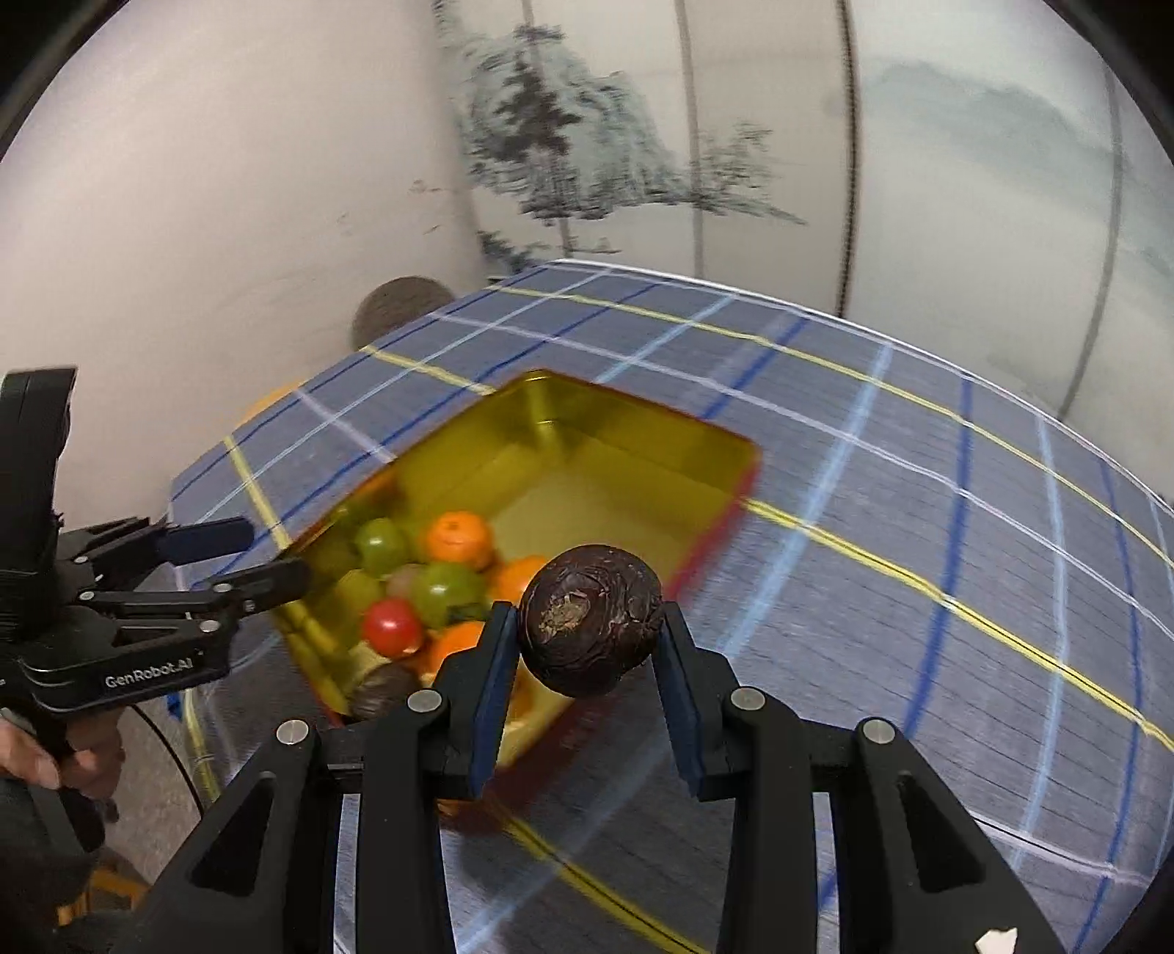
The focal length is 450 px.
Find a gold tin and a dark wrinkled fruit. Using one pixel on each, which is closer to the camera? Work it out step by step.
Gold tin: pixel (646, 430), depth ≈ 28.0 cm
Dark wrinkled fruit: pixel (591, 618), depth ≈ 10.1 cm
Comparison: 10.1 < 28.0
Answer: dark wrinkled fruit
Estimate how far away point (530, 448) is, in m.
0.323
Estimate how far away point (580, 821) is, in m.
0.151
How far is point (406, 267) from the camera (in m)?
1.489
